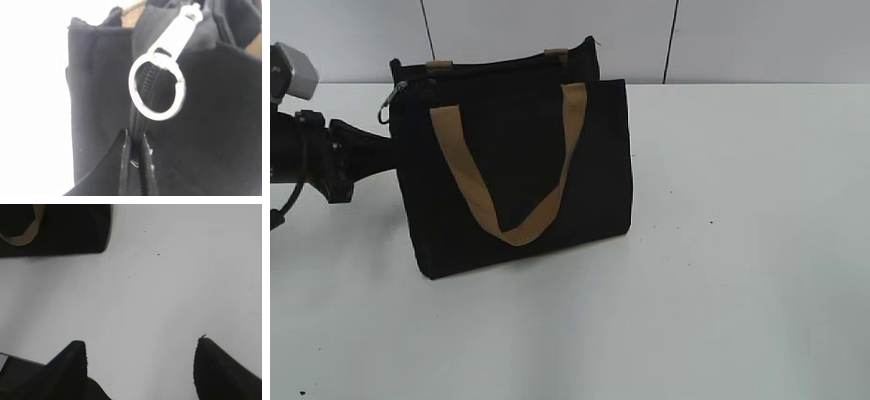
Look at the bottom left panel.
**The bag at (56, 224) on the left side of the tool? Answer yes or no.**
yes

**How far forward until the jaws are level with the bag at (56, 224)? Report lengths in millimetres. A rough figure will do. Tell me briefly.**
Looks like 342 mm.

